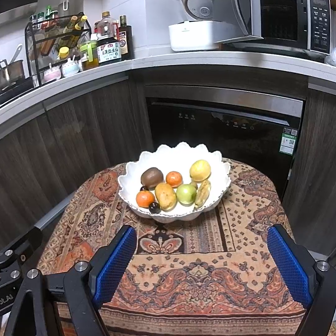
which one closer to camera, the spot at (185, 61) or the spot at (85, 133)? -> The spot at (185, 61)
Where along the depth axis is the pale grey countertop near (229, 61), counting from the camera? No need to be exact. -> 18 inches
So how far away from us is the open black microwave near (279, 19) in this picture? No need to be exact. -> 18 inches
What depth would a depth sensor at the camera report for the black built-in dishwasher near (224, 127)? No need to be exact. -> 24 inches
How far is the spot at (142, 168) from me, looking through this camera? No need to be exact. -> 22 inches
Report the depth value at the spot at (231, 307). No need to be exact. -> 10 inches
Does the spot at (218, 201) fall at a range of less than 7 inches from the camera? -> No
